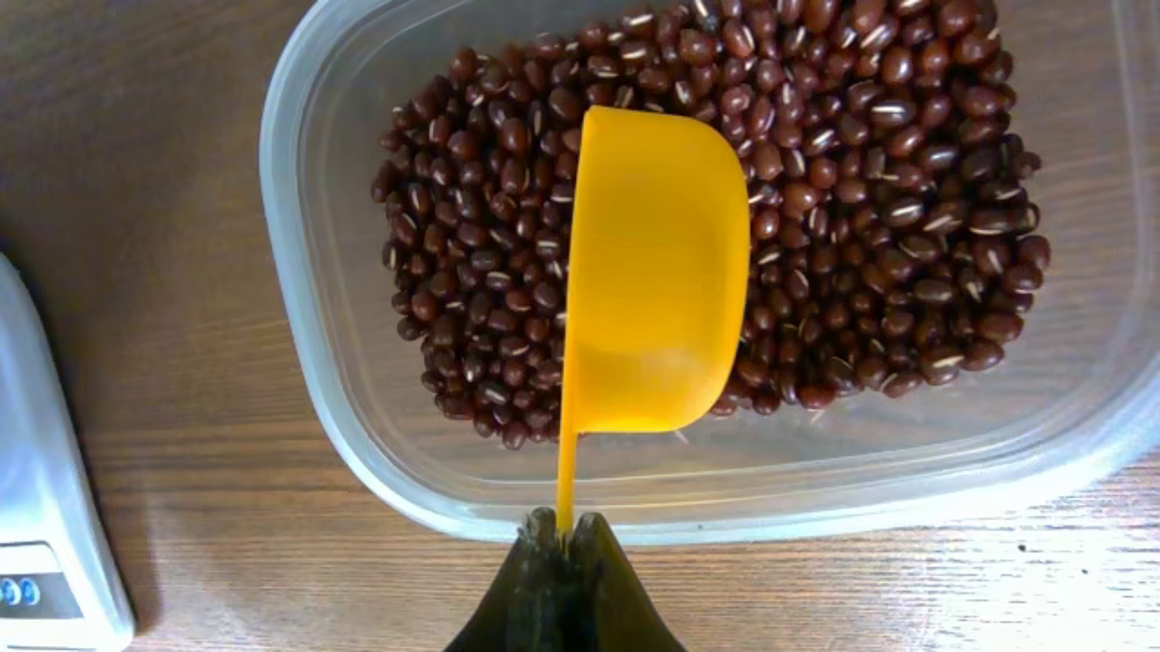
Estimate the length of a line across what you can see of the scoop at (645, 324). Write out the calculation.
Real size ~ 3.2 cm
Edge pixels: (567, 319), (739, 331)
Apparent size = sqrt((739 - 567)**2 + (331 - 319)**2) = 172 px
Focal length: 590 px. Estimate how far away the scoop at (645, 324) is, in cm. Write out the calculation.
Depth = focal length * real size / apparent size = 590 * 3.2 / 172 = 11.0 cm
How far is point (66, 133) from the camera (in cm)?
24.4
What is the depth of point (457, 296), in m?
0.143
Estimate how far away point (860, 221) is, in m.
0.124
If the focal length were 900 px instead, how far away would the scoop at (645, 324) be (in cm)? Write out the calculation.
Depth = focal length * real size / apparent size = 900 * 3.2 / 172 = 16.7 cm
